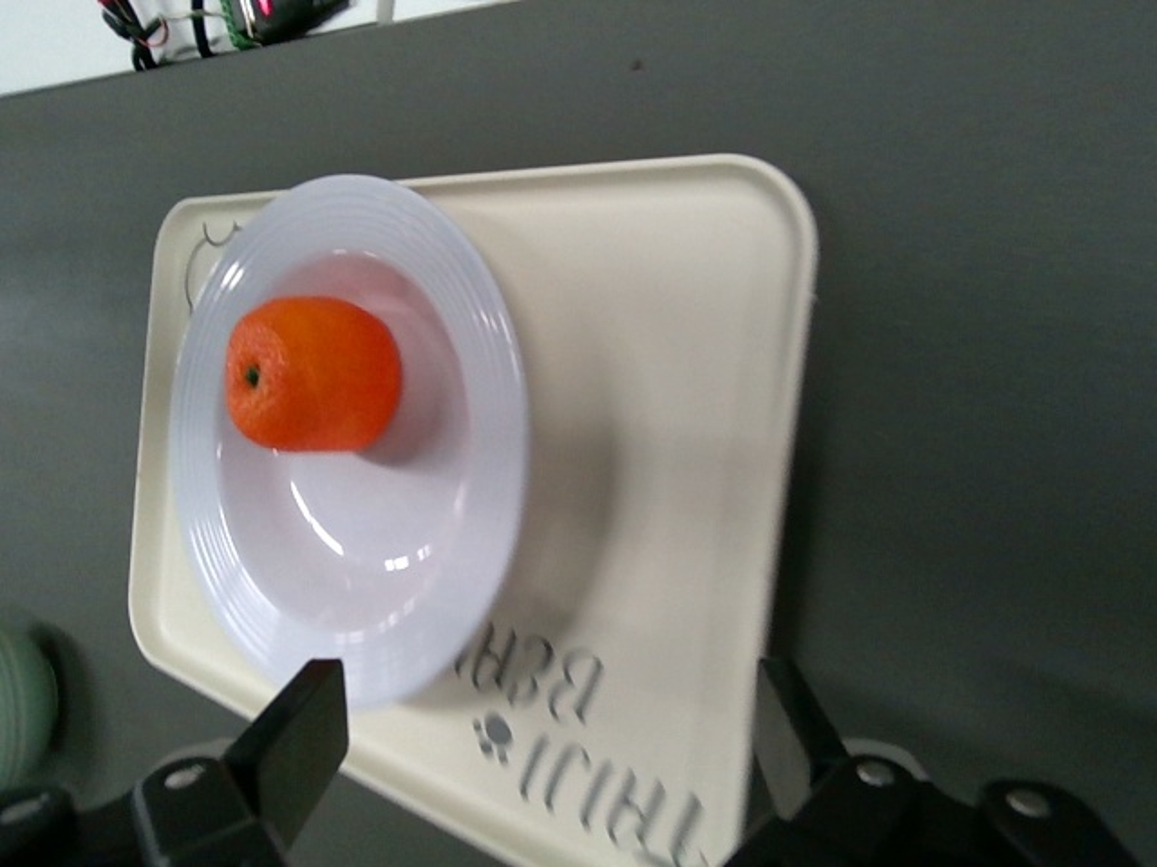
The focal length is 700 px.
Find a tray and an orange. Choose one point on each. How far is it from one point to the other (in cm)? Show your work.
Tray: pixel (584, 732), depth ≈ 26.7 cm
Orange: pixel (311, 360), depth ≈ 26.5 cm
Offset across the image ≈ 17.6 cm
Depth offset = 26.7 - 26.5 = 0.2 cm
Distance = sqrt(offset across the image^2 + depth offset^2) = sqrt(17.6^2 + 0.2^2) = 17.6 cm
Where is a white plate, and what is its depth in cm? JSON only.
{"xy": [367, 559], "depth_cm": 32.8}
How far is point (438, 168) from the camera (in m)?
0.31
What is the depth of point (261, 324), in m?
0.27
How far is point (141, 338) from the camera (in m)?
0.43
